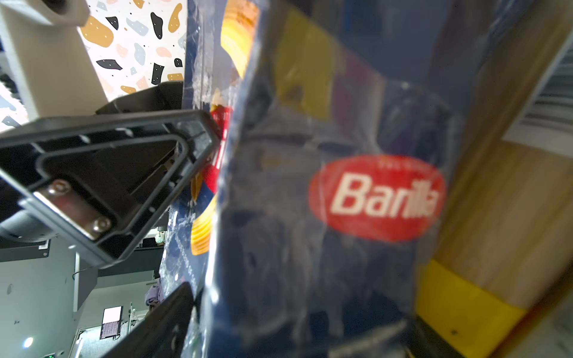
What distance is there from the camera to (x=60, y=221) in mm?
86

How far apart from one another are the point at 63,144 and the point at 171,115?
0.144 ft

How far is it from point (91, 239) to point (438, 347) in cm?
13.8

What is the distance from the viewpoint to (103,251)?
0.094 metres

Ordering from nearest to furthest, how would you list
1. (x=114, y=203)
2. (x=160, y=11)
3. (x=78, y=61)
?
(x=114, y=203)
(x=78, y=61)
(x=160, y=11)

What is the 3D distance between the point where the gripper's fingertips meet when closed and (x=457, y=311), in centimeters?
6.9

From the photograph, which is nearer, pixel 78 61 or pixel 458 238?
pixel 458 238

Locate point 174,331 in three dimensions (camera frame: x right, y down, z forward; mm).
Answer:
(-42, 57, 79)

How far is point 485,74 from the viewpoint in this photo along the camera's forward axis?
74mm

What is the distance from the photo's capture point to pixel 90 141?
0.081 metres

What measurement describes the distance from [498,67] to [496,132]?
0.022 meters

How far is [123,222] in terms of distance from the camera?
0.097 meters

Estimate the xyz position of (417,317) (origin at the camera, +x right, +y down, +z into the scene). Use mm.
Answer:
(47, 46, 70)

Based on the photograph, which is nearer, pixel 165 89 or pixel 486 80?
pixel 486 80

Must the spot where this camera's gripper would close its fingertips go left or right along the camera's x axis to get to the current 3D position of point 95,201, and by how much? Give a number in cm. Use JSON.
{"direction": "left", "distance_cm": 8.5}

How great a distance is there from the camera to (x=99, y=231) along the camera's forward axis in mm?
92

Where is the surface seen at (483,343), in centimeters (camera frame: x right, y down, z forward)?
(7.0, 5.5, 7.0)

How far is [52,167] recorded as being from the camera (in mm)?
81

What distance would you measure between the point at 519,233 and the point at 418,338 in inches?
1.79

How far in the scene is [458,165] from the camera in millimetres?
77

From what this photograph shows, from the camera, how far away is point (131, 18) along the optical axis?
483 mm

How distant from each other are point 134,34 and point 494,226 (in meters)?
0.706

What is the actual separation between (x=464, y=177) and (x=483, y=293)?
38mm

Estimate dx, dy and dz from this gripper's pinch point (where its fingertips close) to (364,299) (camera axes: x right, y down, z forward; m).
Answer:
(0.025, -0.018, -0.037)

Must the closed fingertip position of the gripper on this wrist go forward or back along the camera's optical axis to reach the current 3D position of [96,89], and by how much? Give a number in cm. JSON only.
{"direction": "forward", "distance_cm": 4.6}

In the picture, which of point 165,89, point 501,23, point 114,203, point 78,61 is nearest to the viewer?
point 501,23

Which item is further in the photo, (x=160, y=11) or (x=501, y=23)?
(x=160, y=11)
